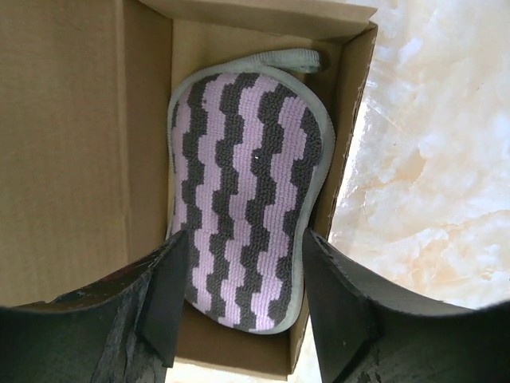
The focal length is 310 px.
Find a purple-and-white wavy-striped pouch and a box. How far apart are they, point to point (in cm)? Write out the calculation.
Purple-and-white wavy-striped pouch: pixel (243, 191), depth ≈ 15.5 cm
Box: pixel (88, 144), depth ≈ 12.6 cm
Offset across the image ≈ 6.5 cm
Depth offset = 15.5 - 12.6 = 2.9 cm
Straight-line distance = sqrt(offset across the image^2 + depth offset^2) = sqrt(6.5^2 + 2.9^2) = 7.1 cm
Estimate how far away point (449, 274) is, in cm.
21.1
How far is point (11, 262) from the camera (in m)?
0.11
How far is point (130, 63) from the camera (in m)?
0.13
